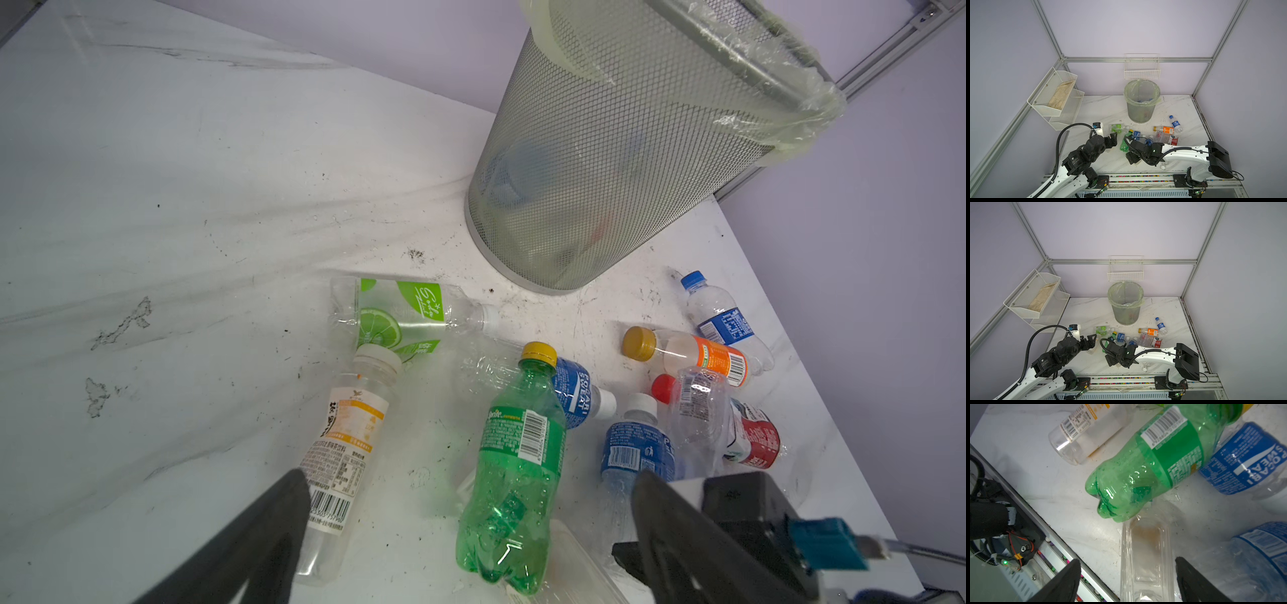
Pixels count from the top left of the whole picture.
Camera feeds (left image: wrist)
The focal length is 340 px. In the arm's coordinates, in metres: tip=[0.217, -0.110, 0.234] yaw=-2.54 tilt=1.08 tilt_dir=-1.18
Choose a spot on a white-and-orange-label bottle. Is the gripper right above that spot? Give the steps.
White-and-orange-label bottle: at (340, 449)
Where the gripper would land: (368, 518)
Error right in the image: about -0.033 m
Error up in the image: about 0.036 m
Image right, in the arm's axes = (cos(yaw), sin(yaw)) = (cos(-2.54), sin(-2.54)) = (-0.824, -0.566)
Image up, in the arm's axes = (-sin(yaw), cos(yaw)) = (0.566, -0.824)
Move = error right * image right + error up * image up = -0.033 * (-0.824, -0.566) + 0.036 * (0.566, -0.824) = (0.048, -0.011) m
Target = tip + move = (0.217, -0.110) + (0.048, -0.011) = (0.265, -0.121) m
Distance to move = sqrt(0.048^2 + (-0.011)^2) = 0.049 m
Lined up (within 0.02 m)? 0.049 >= 0.02, so no
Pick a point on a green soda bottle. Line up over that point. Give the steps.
Green soda bottle: at (514, 471)
Where the gripper would land: (368, 518)
Error right in the image: about 0.080 m
Error up in the image: about 0.023 m
Image right, in the arm's axes = (cos(yaw), sin(yaw)) = (cos(-2.54), sin(-2.54)) = (-0.824, -0.566)
Image up, in the arm's axes = (-sin(yaw), cos(yaw)) = (0.566, -0.824)
Move = error right * image right + error up * image up = 0.080 * (-0.824, -0.566) + 0.023 * (0.566, -0.824) = (-0.053, -0.064) m
Target = tip + move = (0.217, -0.110) + (-0.053, -0.064) = (0.164, -0.174) m
Distance to move = sqrt((-0.053)^2 + (-0.064)^2) = 0.083 m
Lined up before the move (within 0.02 m)? 0.083 >= 0.02, so no
